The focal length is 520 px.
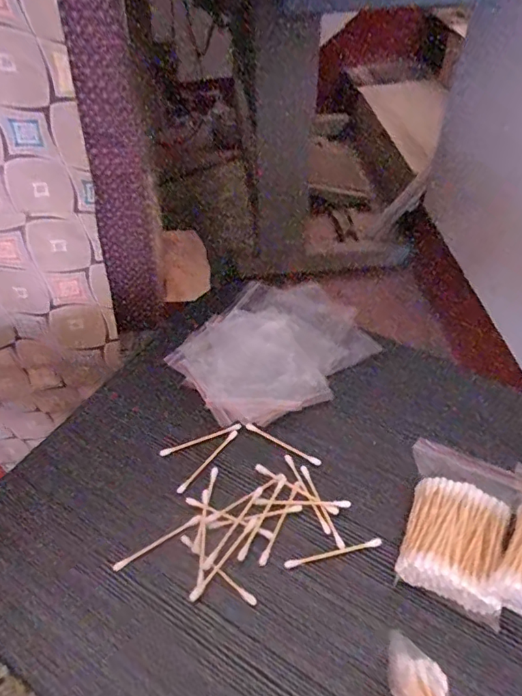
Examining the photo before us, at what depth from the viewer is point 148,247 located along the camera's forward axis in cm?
58.5

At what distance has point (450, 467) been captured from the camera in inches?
14.87

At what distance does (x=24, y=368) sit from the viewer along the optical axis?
65.9 centimetres

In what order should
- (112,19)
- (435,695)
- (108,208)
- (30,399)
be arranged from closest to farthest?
(435,695), (112,19), (108,208), (30,399)

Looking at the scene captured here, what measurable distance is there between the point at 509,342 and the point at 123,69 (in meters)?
0.74

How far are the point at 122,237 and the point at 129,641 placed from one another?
39.1 centimetres

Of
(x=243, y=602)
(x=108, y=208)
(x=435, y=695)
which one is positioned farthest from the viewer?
(x=108, y=208)

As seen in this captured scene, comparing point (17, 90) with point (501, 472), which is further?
point (17, 90)

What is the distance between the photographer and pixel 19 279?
54.9 cm

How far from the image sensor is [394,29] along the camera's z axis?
1686 mm

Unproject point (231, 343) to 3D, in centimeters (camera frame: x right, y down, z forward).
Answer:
(-2.8, -0.3, 47.6)

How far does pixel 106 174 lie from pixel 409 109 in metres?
1.59

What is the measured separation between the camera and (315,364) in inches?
18.66

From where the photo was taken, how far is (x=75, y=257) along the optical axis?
551mm

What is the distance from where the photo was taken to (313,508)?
14.91 inches

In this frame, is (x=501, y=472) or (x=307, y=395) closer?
(x=501, y=472)

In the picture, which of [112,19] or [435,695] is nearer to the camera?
[435,695]

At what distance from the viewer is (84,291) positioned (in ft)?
1.89

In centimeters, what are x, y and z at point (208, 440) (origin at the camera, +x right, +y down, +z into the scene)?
(-4.4, 7.7, 42.7)

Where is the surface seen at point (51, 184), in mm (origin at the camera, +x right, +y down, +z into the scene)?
(-203, -157, 503)

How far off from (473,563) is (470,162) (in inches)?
34.89

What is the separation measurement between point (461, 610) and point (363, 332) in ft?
0.84

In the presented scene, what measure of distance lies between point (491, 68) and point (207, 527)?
90.5 centimetres
